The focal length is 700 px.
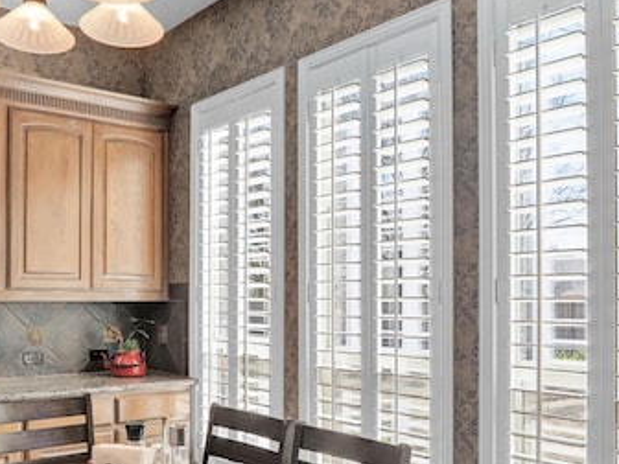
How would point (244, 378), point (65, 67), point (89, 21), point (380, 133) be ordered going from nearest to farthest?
point (89, 21), point (380, 133), point (244, 378), point (65, 67)

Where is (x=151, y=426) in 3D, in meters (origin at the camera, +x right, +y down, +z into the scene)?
(-0.84, 1.04, 3.60)

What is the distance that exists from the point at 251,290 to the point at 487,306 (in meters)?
1.44

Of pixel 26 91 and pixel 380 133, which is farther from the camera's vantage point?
pixel 26 91

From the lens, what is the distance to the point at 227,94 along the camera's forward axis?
372cm

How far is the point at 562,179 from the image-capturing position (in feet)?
7.24

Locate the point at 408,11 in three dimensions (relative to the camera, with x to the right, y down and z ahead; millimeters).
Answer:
(376, -845, 2795)

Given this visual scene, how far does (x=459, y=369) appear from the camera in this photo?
8.10ft

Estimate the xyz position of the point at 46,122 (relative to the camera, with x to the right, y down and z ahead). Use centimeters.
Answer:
(-142, -59, 374)

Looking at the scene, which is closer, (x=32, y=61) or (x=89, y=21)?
(x=89, y=21)

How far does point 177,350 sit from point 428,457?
1.95m

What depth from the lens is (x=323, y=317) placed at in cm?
300

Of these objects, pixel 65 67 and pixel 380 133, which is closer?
pixel 380 133

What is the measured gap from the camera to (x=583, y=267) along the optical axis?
2155 mm

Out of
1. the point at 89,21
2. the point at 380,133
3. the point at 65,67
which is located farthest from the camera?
the point at 65,67

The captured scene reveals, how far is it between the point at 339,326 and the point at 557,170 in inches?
43.7

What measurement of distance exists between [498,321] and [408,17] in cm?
122

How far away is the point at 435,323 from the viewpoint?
2537mm

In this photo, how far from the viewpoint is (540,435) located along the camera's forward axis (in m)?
2.19

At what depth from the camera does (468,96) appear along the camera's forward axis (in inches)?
99.8

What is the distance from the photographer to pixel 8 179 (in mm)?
3579

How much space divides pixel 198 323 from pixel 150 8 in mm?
1797

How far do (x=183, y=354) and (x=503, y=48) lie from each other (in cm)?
247
